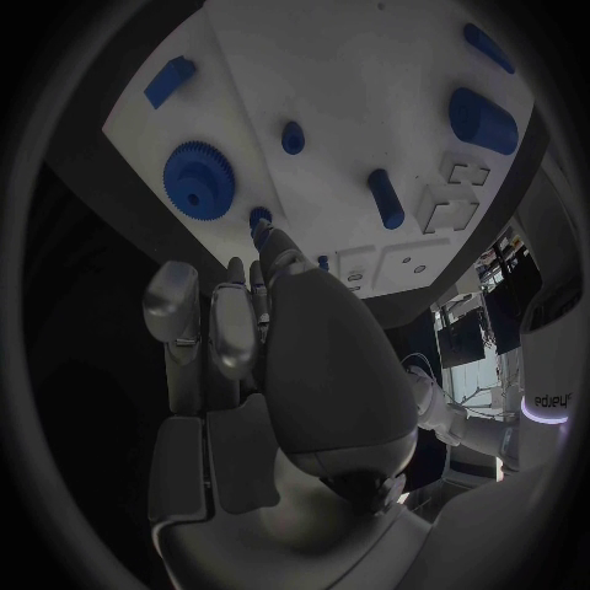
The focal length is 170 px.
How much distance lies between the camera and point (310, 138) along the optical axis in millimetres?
88

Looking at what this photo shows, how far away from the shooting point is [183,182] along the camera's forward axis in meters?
0.10

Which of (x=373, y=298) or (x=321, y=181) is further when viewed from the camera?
(x=373, y=298)

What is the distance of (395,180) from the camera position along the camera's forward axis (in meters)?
0.11

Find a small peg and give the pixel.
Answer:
(259, 218)

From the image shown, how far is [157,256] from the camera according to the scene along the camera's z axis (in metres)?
0.20

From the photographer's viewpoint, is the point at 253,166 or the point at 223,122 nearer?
the point at 223,122

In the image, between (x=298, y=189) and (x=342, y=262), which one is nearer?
(x=298, y=189)

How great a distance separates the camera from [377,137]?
0.08 meters

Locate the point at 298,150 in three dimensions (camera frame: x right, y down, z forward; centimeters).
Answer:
(0.4, -6.7, 8.2)

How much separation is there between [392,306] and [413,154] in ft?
1.28

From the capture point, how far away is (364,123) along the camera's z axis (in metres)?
0.08

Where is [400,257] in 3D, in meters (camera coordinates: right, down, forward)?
(0.160, -0.044, 0.208)

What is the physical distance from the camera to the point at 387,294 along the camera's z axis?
0.34 meters

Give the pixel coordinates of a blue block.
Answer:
(170,82)

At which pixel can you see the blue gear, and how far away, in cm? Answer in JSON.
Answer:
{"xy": [197, 181], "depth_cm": 9.8}

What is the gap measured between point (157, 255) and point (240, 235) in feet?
0.47

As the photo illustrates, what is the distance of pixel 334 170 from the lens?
4.20 inches

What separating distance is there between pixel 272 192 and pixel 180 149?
8.3 cm

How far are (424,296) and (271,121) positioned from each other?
1.612 feet
